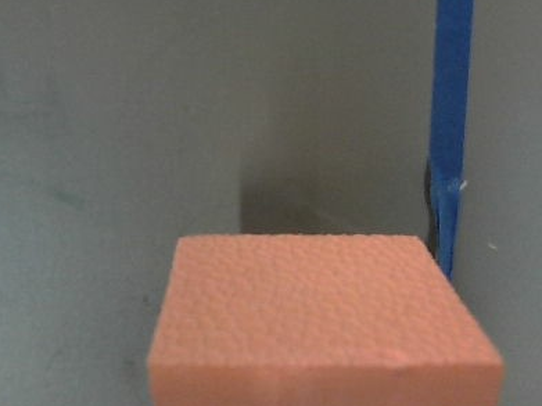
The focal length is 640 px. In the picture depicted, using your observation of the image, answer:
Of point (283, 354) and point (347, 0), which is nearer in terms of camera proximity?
point (283, 354)

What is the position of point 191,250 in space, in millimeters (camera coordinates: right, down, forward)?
(-18, 11, 148)

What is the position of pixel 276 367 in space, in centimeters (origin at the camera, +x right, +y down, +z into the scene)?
(0.1, 2.9, 11.2)

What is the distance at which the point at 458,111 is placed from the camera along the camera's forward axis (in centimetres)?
17.9

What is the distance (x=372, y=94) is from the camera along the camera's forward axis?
0.176 meters

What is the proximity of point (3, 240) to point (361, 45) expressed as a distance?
114 mm

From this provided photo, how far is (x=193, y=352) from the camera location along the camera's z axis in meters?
0.114

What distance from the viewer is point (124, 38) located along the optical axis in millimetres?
168

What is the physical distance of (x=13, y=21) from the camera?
0.165 meters

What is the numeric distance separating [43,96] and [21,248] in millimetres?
44

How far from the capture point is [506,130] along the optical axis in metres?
0.181

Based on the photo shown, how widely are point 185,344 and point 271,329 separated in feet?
0.054

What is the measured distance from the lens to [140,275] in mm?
187

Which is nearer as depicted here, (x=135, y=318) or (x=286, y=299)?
(x=286, y=299)

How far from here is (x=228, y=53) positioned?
0.171 metres

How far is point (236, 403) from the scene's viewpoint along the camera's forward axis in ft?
0.372

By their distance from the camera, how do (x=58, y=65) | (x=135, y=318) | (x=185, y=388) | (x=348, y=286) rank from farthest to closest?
(x=135, y=318)
(x=58, y=65)
(x=348, y=286)
(x=185, y=388)

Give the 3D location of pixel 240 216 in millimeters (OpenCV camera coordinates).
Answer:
(-9, 4, 184)

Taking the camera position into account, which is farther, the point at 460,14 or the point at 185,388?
the point at 460,14

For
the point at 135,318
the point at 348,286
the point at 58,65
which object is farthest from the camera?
the point at 135,318

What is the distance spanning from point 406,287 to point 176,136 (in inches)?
2.99

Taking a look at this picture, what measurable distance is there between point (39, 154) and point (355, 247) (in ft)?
0.294

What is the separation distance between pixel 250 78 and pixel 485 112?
6.6 centimetres
